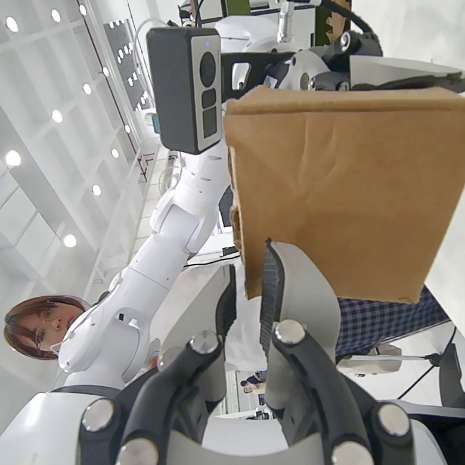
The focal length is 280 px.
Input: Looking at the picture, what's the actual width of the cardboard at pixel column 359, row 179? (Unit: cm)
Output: ~8.9 cm.
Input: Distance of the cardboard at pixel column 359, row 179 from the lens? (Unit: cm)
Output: ~10.8 cm.
